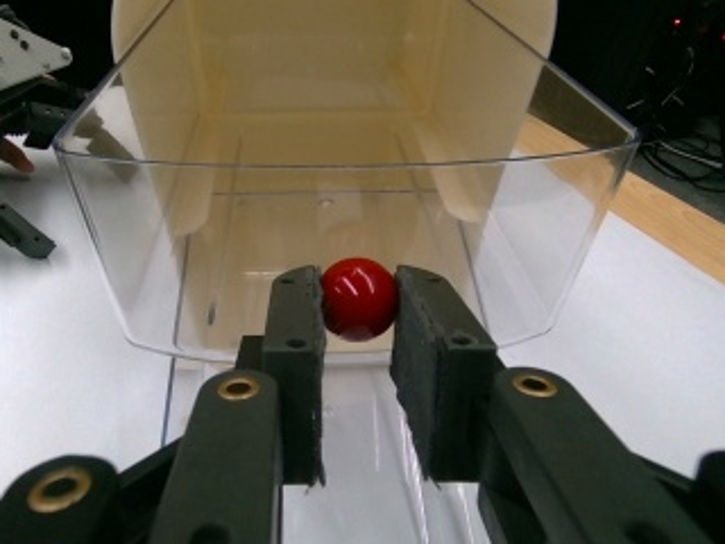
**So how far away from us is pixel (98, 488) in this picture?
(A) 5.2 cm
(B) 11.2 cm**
A

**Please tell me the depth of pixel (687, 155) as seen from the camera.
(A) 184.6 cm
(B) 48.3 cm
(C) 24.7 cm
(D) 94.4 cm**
A

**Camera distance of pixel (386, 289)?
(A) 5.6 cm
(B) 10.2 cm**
B

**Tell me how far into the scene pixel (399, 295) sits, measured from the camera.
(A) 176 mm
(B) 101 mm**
B

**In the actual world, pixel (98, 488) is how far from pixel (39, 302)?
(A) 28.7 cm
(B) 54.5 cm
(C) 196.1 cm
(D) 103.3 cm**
A

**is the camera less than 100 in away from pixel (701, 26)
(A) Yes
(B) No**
A

